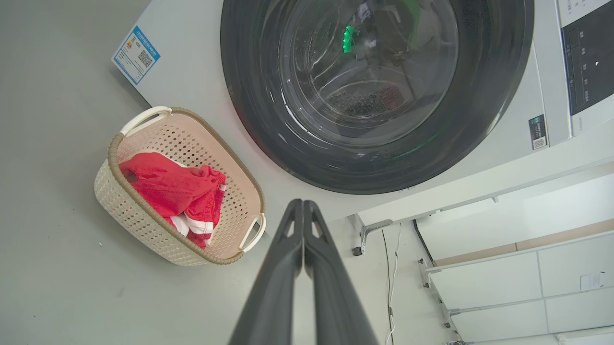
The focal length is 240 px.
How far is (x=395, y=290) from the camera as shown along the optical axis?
1.579m

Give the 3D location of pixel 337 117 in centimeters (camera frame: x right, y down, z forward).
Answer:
(6.1, -10.5, 46.9)

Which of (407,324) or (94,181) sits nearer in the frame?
(94,181)

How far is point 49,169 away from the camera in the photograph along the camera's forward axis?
345mm

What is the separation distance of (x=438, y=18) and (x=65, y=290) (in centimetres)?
65.7

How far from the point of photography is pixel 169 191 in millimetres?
362

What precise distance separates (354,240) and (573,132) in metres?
1.058

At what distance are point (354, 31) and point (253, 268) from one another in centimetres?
57.4

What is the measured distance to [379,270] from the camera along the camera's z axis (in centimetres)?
146.3

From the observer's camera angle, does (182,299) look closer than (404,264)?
Yes

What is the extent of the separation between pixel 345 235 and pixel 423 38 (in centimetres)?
101.1

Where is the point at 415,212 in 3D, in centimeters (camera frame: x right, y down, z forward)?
(53.7, 20.8, 117.6)

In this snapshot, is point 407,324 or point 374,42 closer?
point 374,42

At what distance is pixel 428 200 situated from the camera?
1.121 metres

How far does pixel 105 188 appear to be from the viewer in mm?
339

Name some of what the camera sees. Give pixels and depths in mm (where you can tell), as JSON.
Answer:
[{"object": "loose cable", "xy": [394, 276]}, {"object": "basket", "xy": [144, 221], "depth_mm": 336}]

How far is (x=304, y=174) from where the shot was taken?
471mm

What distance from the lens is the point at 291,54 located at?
0.424m
